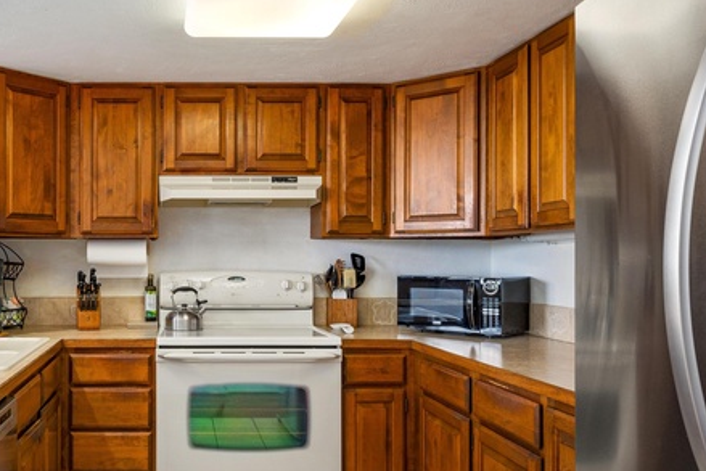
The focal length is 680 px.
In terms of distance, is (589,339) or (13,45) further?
(13,45)

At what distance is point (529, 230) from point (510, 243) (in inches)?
30.5

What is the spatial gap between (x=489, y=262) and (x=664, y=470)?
2.63 meters

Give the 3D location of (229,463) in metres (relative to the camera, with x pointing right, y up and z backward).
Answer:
(-0.55, -0.99, -2.87)

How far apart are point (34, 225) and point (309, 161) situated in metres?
1.35

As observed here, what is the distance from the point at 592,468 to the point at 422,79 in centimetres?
224

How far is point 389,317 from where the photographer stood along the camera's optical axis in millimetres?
3745

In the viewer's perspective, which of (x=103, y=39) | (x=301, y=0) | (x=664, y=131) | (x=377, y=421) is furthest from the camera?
(x=377, y=421)

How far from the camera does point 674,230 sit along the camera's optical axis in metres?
1.14

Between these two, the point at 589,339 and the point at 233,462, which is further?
the point at 233,462

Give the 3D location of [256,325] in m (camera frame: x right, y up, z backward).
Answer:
(-0.51, -0.47, -3.45)

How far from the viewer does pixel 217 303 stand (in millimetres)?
3399

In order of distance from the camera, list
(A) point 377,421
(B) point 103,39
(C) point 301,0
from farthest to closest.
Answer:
(A) point 377,421, (B) point 103,39, (C) point 301,0

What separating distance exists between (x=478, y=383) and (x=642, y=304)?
128 cm

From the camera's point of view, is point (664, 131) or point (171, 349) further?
point (171, 349)

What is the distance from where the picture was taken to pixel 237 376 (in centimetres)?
289

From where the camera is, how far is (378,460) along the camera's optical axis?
3.05 meters

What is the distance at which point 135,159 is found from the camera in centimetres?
315

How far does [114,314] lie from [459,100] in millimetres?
2014

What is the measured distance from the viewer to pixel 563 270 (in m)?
3.19

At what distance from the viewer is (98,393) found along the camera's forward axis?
2.83m

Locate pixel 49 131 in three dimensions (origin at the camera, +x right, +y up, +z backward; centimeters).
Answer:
(-144, 50, -301)

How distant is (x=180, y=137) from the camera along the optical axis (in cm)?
319
